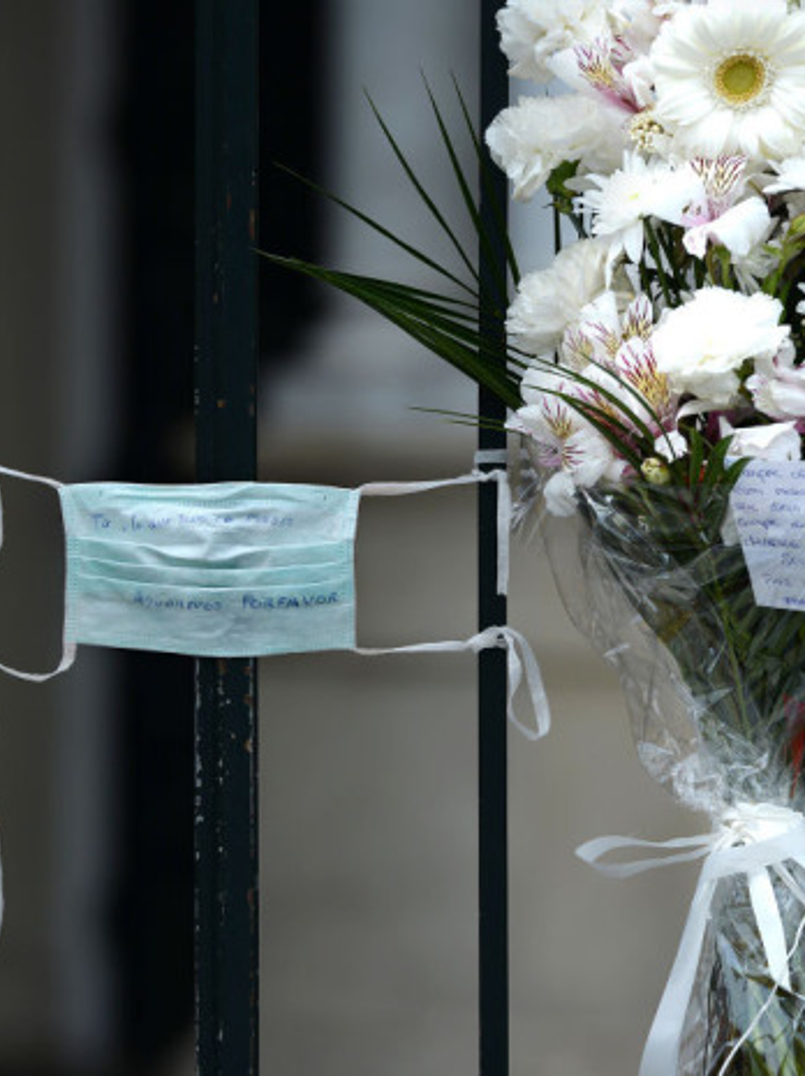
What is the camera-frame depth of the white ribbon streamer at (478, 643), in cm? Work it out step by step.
Edge pixels: (356, 646), (542, 738)
Physical span across the line of sight ≈ 11.6 cm
Apparent span = √((542 − 356)² + (738 − 646)²) = 208 px
Focal length ≈ 9190 px
Depth = focal length × physical span ÷ apparent span = 9190 × 11.6 ÷ 208 = 512.5 cm
